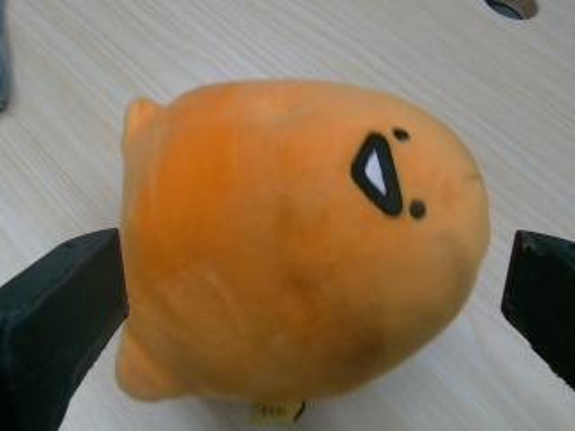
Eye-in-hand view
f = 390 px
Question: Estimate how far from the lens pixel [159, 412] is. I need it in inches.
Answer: The distance from the camera to pixel [159, 412] is 6.8 inches.

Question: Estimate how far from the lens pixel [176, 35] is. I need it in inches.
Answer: The distance from the camera to pixel [176, 35] is 10.8 inches.

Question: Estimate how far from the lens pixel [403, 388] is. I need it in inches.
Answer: The distance from the camera to pixel [403, 388] is 7.5 inches.

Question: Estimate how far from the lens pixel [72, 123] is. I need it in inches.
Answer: The distance from the camera to pixel [72, 123] is 9.2 inches.

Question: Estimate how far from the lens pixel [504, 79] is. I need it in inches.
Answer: The distance from the camera to pixel [504, 79] is 11.6 inches.

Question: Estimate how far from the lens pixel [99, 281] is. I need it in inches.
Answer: The distance from the camera to pixel [99, 281] is 3.0 inches.

